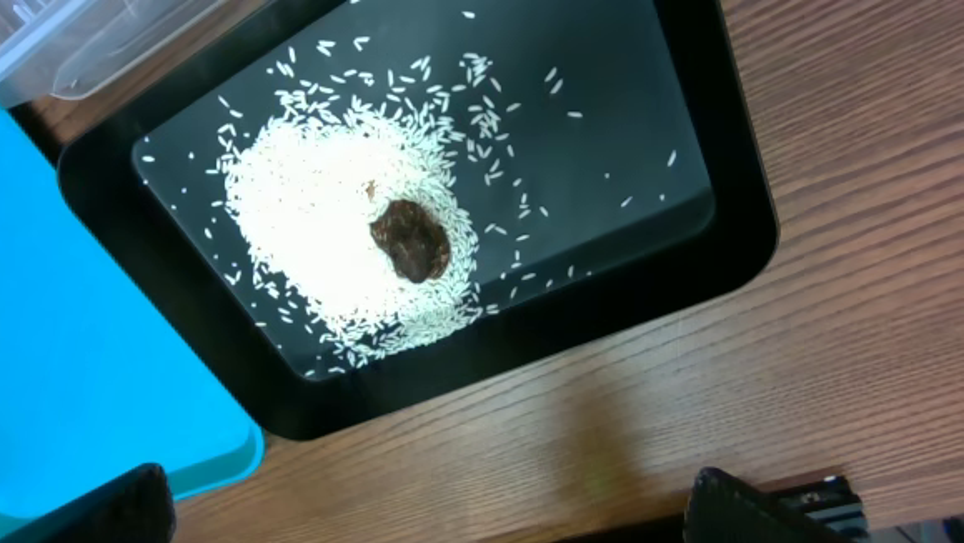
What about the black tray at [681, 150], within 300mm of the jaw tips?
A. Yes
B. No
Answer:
A. Yes
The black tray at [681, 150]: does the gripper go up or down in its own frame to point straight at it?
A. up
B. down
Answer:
A. up
